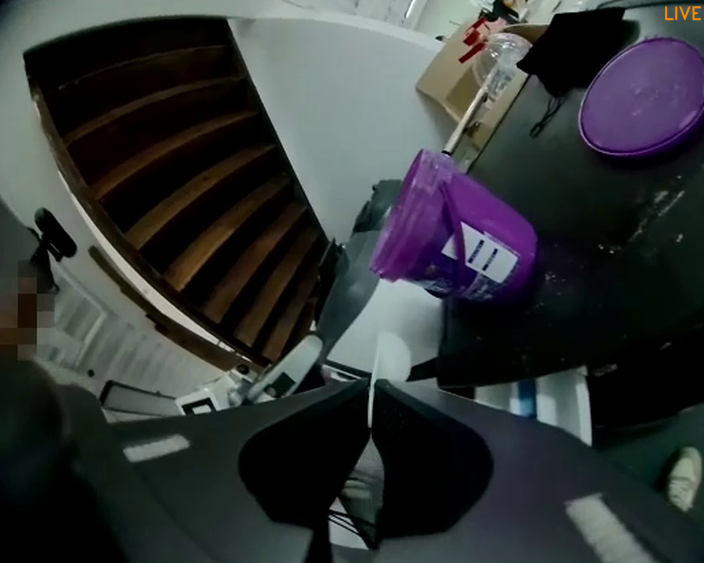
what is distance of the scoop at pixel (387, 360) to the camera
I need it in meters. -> approximately 0.130 m
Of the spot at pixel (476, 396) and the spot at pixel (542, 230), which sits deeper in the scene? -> the spot at pixel (476, 396)
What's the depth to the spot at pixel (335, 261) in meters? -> approximately 0.686 m
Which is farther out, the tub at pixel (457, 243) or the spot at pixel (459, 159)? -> the spot at pixel (459, 159)
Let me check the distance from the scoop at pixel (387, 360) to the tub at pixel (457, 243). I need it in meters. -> approximately 0.123 m
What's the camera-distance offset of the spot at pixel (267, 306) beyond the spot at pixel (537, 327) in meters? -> approximately 1.246 m
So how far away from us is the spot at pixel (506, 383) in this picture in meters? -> approximately 0.164 m
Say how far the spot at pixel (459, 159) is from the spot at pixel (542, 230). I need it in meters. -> approximately 1.325 m
